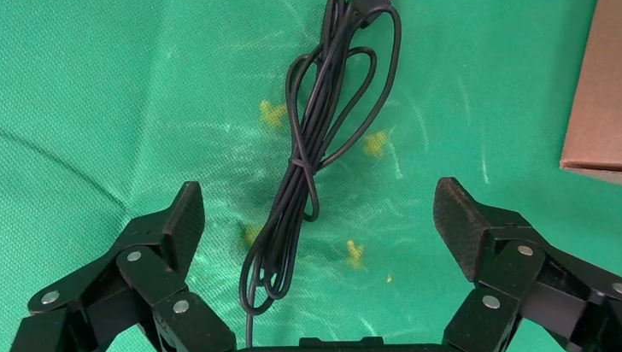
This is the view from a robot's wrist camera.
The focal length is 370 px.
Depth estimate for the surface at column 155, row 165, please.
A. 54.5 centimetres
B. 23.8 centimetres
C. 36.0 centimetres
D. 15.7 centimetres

D

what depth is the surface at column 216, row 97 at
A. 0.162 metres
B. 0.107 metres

A

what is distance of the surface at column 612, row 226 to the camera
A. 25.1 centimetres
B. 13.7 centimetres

A

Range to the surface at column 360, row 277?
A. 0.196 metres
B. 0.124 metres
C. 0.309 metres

A

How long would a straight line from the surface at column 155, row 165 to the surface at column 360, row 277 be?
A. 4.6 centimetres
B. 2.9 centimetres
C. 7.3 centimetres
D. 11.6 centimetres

D

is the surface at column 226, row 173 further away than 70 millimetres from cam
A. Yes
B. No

A

